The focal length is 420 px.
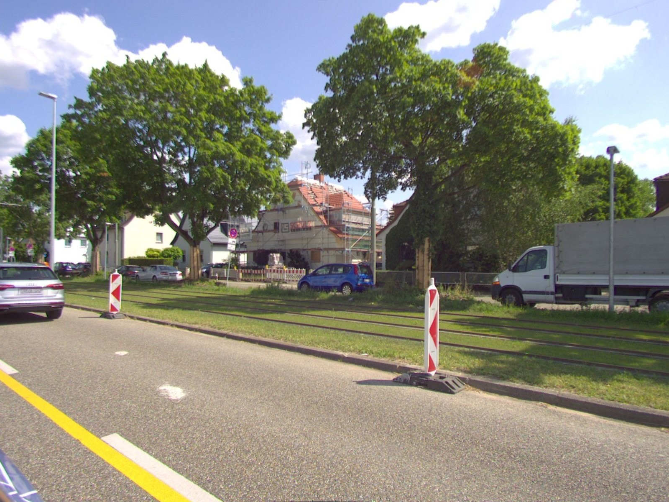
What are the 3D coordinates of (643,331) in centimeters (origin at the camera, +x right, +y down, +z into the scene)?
(684, 173, 940)

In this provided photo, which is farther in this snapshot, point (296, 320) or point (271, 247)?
point (271, 247)

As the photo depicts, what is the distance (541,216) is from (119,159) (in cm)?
2296

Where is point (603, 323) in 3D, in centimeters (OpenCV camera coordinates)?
(670, 177, 1056)

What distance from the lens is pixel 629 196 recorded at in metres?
38.8

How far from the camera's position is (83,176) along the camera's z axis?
34112mm

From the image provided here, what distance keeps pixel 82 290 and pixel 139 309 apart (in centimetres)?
367

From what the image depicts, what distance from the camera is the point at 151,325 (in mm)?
10008

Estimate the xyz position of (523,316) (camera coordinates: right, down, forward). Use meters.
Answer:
(5.41, 1.83, 12.10)

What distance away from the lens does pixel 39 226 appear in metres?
50.4

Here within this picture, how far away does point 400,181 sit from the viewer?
2197 centimetres

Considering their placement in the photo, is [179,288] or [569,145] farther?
[179,288]

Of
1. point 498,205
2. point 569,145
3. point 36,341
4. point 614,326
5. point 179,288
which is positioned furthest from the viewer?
point 179,288

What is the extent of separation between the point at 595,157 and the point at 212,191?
37628mm

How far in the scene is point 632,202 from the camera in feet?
124

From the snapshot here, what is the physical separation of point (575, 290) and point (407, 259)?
17.8 meters

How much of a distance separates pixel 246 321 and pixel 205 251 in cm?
4159

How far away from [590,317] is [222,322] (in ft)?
31.9

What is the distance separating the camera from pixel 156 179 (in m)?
24.6

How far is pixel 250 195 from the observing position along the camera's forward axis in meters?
31.8

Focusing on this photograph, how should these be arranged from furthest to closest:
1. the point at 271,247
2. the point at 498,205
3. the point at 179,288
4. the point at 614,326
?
1. the point at 271,247
2. the point at 179,288
3. the point at 498,205
4. the point at 614,326

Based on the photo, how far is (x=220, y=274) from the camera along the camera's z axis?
38565mm

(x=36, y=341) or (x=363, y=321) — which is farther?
(x=363, y=321)
